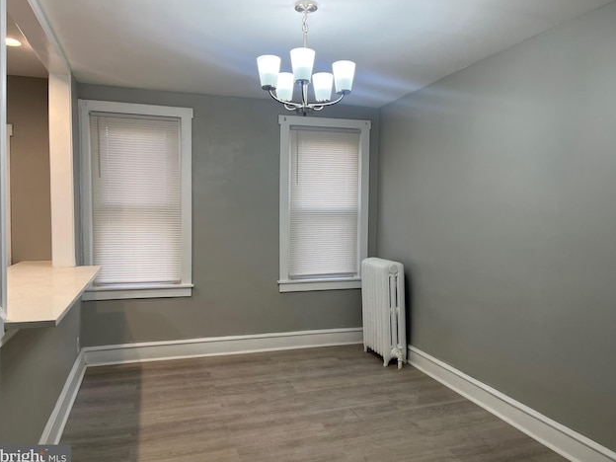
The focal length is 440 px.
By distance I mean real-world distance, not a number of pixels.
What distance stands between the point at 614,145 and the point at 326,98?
1.51 meters

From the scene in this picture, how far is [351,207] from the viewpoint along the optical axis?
4.62 meters

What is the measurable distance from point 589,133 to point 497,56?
0.93 m

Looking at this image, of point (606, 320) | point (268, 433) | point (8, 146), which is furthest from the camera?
point (8, 146)

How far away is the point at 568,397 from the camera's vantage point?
2.53 meters

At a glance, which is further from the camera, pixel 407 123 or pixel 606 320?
pixel 407 123

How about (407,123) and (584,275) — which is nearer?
(584,275)

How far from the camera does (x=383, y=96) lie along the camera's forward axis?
4163 millimetres

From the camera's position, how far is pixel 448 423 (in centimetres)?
291

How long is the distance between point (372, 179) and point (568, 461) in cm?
295

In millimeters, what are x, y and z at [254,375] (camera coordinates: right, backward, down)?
(-454, -3725, 1221)

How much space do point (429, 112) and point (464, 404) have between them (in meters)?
2.34

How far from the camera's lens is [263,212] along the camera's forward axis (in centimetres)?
433

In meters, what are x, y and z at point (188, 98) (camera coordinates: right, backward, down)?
(-1.11, -4.08, -1.22)

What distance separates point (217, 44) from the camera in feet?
9.52

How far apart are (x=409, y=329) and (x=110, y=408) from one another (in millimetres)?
2555

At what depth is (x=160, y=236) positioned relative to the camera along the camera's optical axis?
410cm

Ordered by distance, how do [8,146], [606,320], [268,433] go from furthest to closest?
[8,146], [268,433], [606,320]

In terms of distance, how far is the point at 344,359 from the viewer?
4142 millimetres

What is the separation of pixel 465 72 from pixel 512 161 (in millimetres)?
852

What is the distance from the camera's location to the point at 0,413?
1683 mm

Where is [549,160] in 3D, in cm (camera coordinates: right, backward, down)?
(143, -262, -42)
